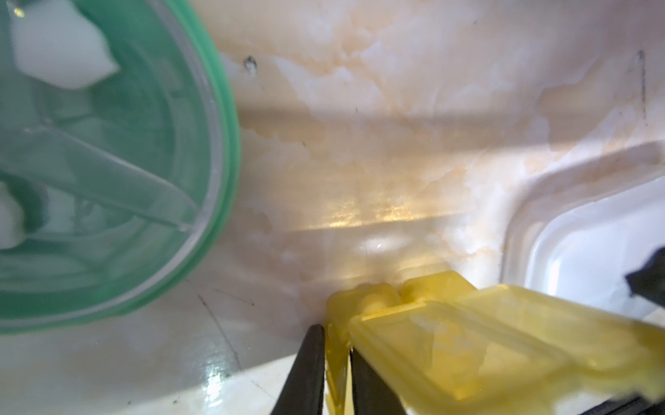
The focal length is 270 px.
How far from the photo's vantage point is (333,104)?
0.230 ft

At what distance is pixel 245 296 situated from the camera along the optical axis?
0.274 ft

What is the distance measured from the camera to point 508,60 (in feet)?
0.268

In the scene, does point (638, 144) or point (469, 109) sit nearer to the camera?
point (469, 109)

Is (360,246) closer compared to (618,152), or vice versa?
(360,246)

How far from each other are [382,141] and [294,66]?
3.1cm

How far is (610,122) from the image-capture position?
10.6 cm

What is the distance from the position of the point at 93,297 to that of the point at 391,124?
8.0 centimetres

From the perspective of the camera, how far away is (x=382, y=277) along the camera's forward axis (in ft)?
0.321

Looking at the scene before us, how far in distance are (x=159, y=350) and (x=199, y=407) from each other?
27 millimetres

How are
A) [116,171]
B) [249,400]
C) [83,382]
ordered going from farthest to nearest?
[249,400] → [83,382] → [116,171]

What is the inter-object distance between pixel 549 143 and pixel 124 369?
6.24 inches

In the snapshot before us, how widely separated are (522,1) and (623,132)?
0.081 metres

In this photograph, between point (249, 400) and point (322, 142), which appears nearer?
point (322, 142)

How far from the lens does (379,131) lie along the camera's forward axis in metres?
0.077

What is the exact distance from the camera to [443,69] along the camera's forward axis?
7.6 cm

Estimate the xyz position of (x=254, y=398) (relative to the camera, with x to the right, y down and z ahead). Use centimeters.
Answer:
(-2.8, 6.4, 10.0)

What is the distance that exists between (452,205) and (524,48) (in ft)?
0.170

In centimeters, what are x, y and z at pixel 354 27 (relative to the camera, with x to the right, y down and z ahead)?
(0.6, -4.2, 6.5)

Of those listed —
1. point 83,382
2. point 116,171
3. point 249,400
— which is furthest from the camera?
point 249,400

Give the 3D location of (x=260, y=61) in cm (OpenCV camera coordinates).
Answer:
(-1.7, -3.2, 6.1)

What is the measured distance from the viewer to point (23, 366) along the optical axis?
7.1 centimetres

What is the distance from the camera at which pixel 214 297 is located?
8.0cm
